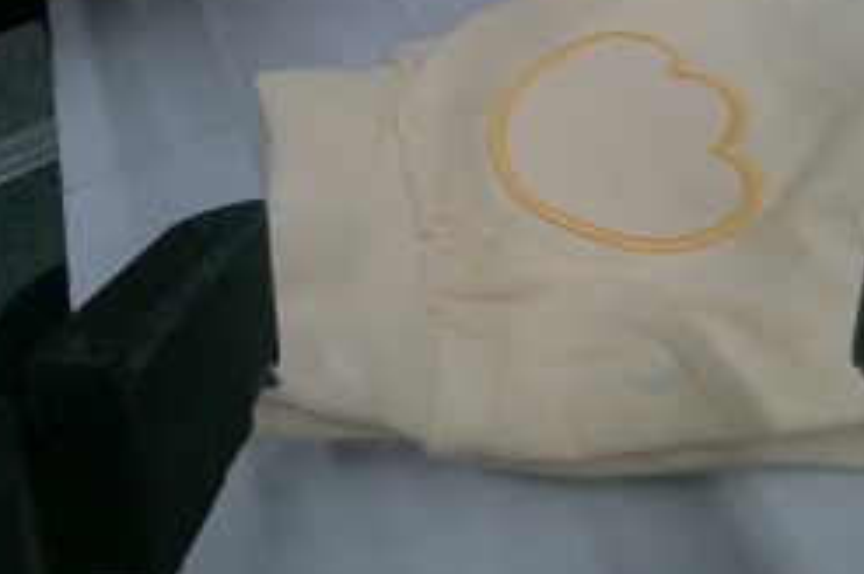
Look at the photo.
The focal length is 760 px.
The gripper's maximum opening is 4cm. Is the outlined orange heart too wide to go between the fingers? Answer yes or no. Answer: Yes
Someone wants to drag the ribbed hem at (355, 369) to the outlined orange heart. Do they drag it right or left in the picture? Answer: Right
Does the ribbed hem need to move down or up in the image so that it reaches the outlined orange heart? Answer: Up
